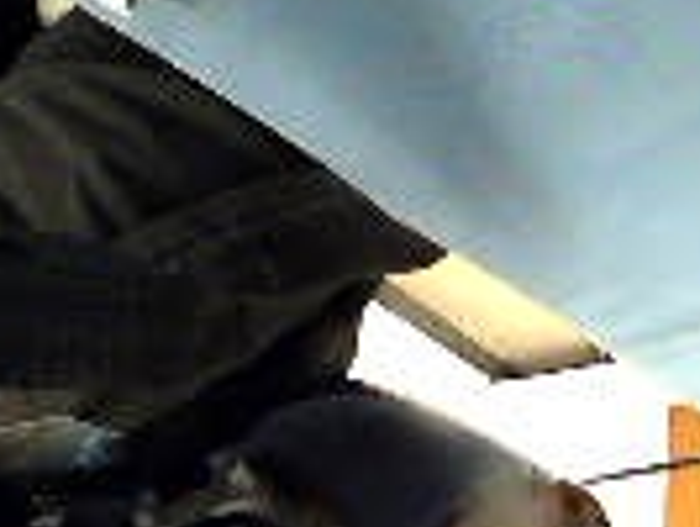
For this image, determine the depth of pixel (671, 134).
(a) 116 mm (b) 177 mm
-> (a)
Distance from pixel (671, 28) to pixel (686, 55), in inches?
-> 0.4 in
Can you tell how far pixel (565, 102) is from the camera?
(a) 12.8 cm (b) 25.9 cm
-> (a)
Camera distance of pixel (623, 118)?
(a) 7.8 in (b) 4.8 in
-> (b)
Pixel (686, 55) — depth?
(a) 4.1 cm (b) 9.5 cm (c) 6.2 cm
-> (b)
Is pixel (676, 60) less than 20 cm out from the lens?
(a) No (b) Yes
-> (b)
